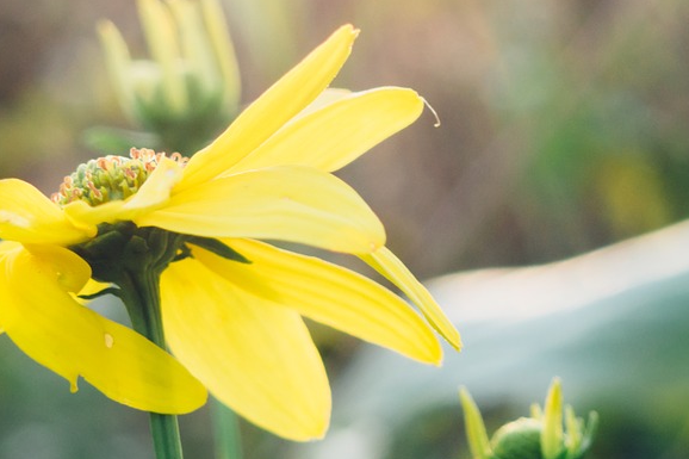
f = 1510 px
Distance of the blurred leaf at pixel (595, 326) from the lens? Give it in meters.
The depth is 0.299 m.
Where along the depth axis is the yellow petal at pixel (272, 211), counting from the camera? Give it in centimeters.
Estimated at 17.6 cm.
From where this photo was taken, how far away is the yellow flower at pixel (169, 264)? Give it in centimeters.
The depth is 19.9 cm.
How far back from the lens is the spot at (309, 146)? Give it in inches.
Roughly 7.6 in.
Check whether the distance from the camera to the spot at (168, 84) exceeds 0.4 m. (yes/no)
no
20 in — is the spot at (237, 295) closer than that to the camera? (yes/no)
yes
